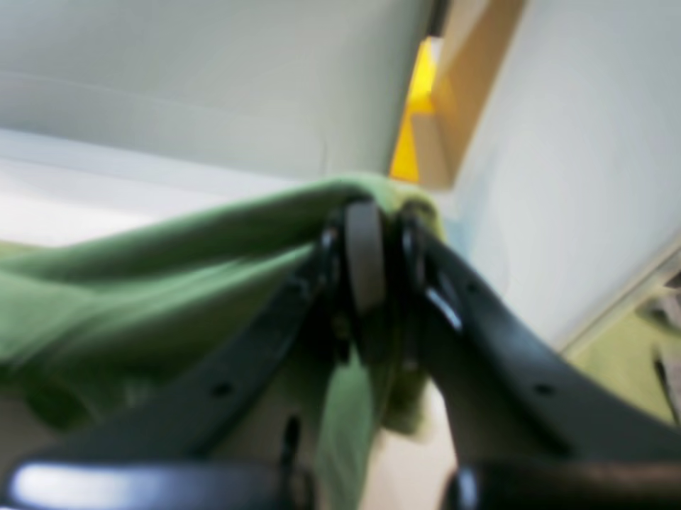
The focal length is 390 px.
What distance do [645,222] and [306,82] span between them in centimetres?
43.9

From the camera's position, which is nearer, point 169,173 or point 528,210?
point 528,210

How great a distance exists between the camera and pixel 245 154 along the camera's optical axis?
2.022ft

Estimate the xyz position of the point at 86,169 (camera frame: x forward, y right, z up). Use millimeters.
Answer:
(585, -349, 119)

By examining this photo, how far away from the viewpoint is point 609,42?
31.5 centimetres

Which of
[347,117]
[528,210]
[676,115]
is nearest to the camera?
[676,115]

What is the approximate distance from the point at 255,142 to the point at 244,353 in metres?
0.57

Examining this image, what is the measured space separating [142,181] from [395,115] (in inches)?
14.54

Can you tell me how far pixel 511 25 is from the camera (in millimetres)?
520

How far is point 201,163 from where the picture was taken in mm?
628

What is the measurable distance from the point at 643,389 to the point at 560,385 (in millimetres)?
550

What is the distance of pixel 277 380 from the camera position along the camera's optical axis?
0.07m

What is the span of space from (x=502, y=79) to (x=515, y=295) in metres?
0.32

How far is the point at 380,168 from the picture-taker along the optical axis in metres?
0.61

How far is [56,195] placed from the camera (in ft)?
1.79

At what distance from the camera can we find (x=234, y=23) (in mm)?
494

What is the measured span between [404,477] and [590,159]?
338 millimetres

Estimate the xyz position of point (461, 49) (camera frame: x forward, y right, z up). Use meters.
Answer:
(0.727, 0.234, 0.397)

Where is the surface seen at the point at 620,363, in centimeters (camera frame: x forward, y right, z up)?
(47.1, 36.9, -14.4)

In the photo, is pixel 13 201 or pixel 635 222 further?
pixel 13 201

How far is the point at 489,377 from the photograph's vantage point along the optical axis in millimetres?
62

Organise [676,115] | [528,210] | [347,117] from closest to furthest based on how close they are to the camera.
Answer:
[676,115] → [528,210] → [347,117]

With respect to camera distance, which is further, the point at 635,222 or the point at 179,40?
the point at 179,40
